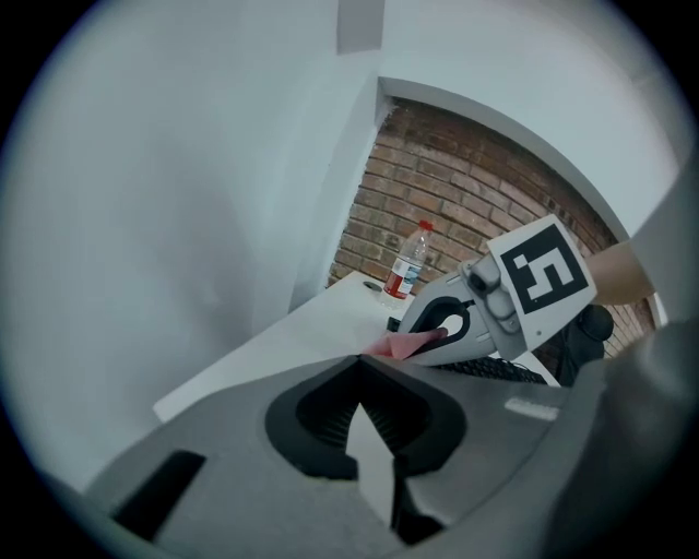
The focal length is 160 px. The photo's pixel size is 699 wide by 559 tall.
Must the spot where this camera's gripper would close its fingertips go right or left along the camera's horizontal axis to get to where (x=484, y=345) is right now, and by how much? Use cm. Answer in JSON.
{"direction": "right", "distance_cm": 11.6}

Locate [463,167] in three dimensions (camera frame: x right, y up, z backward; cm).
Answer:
(38.4, 38.2, -44.9)

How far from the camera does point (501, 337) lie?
0.116 m

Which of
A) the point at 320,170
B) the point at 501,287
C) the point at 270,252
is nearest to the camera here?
the point at 501,287

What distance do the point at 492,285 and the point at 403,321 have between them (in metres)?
0.101

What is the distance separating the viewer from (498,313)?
118 millimetres

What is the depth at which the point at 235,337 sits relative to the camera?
0.469m

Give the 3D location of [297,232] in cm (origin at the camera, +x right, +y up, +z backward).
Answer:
(-15.6, 12.4, -43.5)

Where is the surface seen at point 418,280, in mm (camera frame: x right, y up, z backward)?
(235, -12, -570)

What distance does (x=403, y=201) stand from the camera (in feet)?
1.740

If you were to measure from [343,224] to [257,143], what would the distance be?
38.0 centimetres

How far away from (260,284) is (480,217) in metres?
0.768

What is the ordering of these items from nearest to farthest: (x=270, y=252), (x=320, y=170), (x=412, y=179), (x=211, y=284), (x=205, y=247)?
1. (x=205, y=247)
2. (x=211, y=284)
3. (x=320, y=170)
4. (x=270, y=252)
5. (x=412, y=179)

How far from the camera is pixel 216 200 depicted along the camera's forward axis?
0.863ft

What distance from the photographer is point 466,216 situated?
48.3 centimetres

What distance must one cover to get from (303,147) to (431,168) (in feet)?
1.394

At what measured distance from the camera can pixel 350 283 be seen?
48.0 centimetres

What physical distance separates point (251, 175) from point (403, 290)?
44.6cm

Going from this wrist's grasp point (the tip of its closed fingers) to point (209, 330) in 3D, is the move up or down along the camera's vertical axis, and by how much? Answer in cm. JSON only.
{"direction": "down", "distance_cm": 9.3}

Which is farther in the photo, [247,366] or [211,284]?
[211,284]

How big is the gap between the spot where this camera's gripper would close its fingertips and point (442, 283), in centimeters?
11.6

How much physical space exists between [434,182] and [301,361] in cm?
62.7

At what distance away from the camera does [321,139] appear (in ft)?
1.189

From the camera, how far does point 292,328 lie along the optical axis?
22.9 cm

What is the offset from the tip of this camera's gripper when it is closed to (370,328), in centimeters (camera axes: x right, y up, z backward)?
(2.4, -4.4, -19.1)

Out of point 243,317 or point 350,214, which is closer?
point 243,317

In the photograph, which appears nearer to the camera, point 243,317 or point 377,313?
point 377,313
